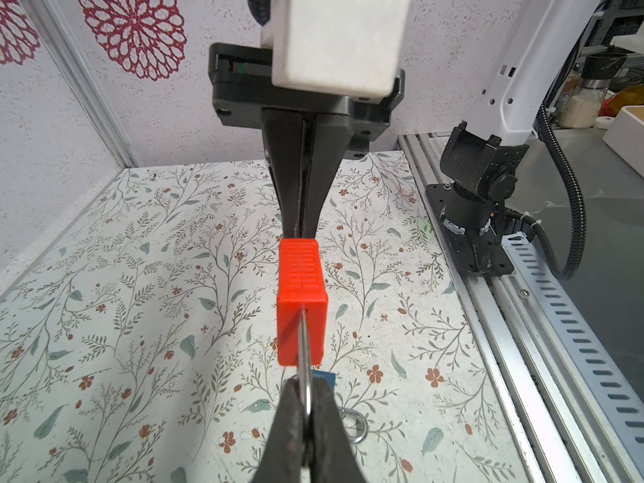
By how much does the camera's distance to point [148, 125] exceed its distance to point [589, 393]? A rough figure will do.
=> 38 cm
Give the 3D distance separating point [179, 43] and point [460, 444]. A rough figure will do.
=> 78 cm
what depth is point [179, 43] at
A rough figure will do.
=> 56 cm
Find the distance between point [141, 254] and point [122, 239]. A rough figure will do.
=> 7 cm
